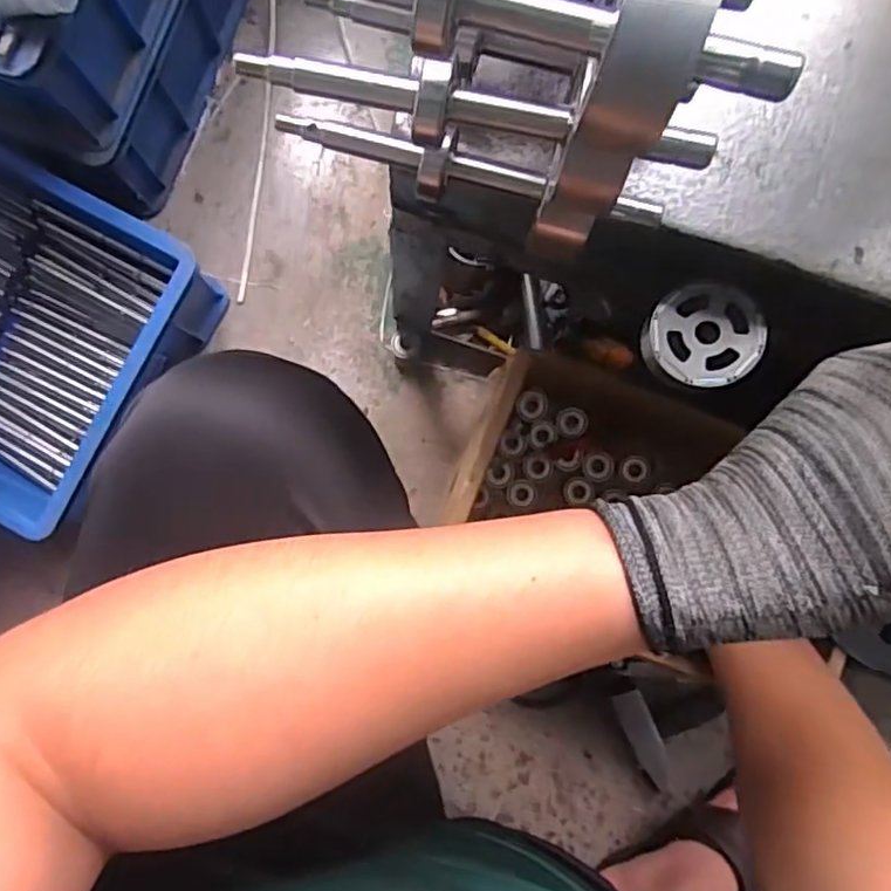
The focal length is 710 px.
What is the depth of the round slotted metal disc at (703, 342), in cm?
34.4
